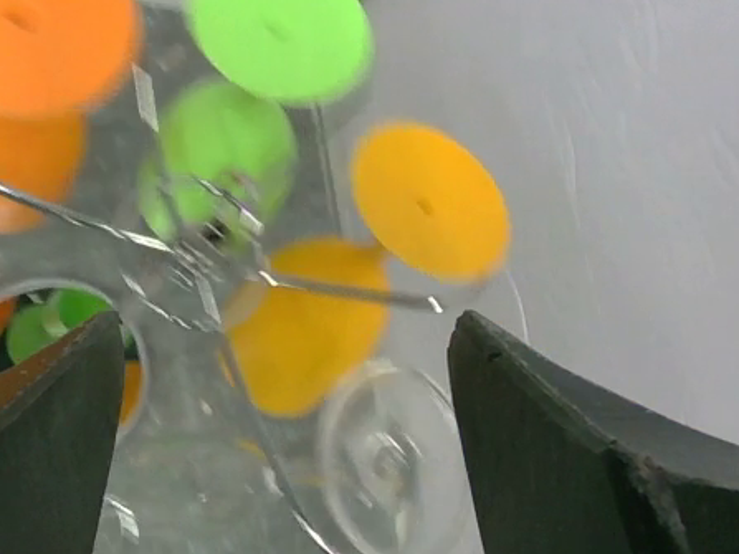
Query: So which is further, the surface at (70,528) or the surface at (121,242)? Use a full sentence.
Result: For the surface at (70,528) versus the surface at (121,242), the deeper object is the surface at (121,242).
Query: What depth does the camera see the surface at (351,288) at? Use a full sentence.
Result: The camera is separated from the surface at (351,288) by 31.9 centimeters.
Query: Is the gap between the camera and the surface at (195,9) smaller than 13 centimeters?
Result: no
Query: How far away from the viewer does the surface at (311,42) sit? Use a full sentence.
Result: The z-distance from the camera to the surface at (311,42) is 27.9 centimeters.
Query: how about the surface at (397,27), is it farther than 200 centimeters from the camera
Result: no
